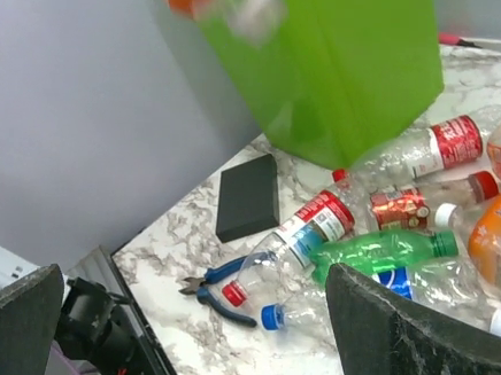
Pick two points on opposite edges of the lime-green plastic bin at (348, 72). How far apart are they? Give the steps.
Real size ≈ 33.0 cm
Opposite edges: (217, 52), (438, 52)
Apparent size = 438 - 217 = 221 px
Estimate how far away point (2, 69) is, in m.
0.69
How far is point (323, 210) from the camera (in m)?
0.58
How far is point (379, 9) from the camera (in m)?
0.57
